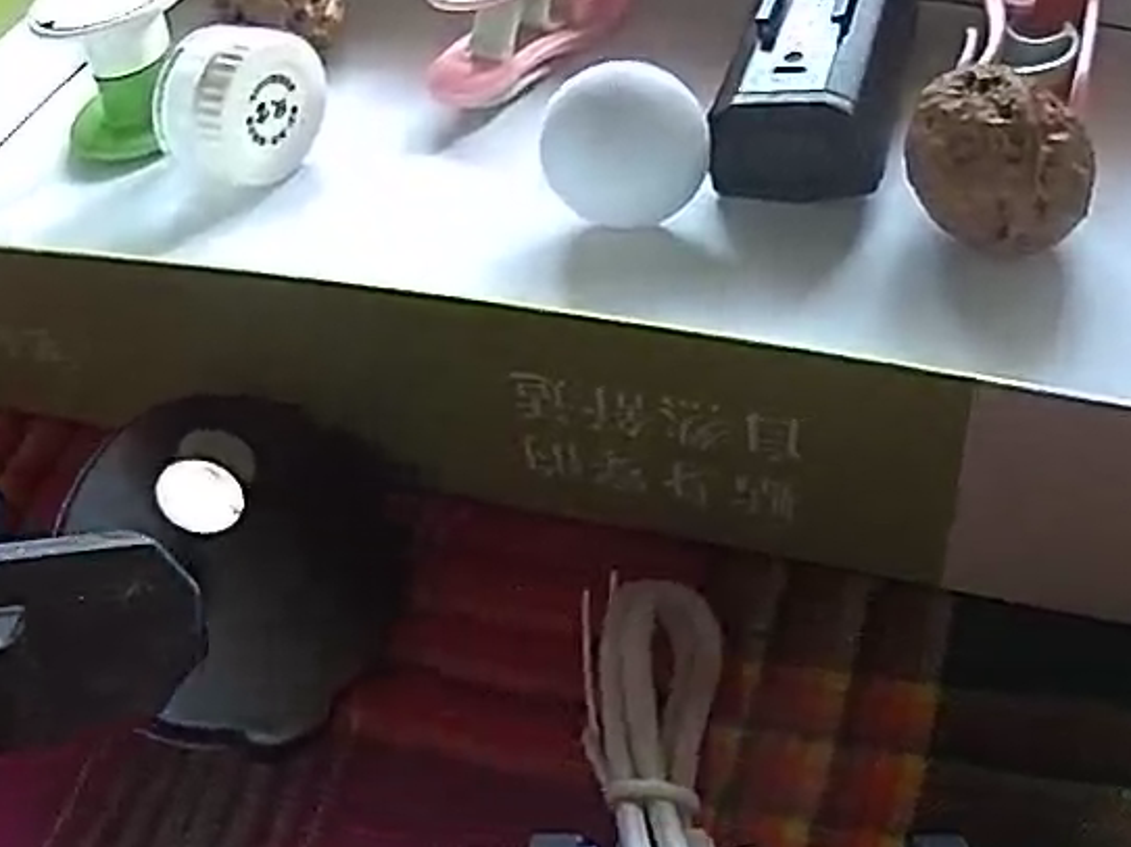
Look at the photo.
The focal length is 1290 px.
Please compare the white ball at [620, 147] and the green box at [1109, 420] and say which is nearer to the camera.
The green box.
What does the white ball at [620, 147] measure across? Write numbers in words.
Twenty-six millimetres.
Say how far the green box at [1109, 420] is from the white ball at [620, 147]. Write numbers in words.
Ninety-four millimetres.
